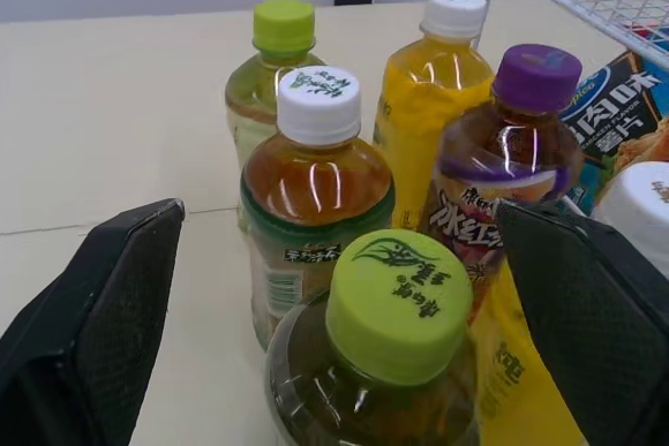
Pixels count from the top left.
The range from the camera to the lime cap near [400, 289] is 9.7 centimetres.
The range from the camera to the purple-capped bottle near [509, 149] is 18.3 centimetres.
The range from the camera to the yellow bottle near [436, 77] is 23.2 centimetres.
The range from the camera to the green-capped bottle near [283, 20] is 20.4 centimetres.
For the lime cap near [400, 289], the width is 2.8 centimetres.
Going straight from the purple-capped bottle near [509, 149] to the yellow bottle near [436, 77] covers 6.4 centimetres.
